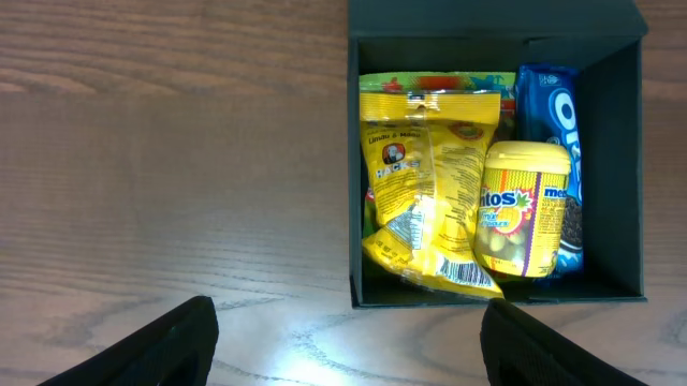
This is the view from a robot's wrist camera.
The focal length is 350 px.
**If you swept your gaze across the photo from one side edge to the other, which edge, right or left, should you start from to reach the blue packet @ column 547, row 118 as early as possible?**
right

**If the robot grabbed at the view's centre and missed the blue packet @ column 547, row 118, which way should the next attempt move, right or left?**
right

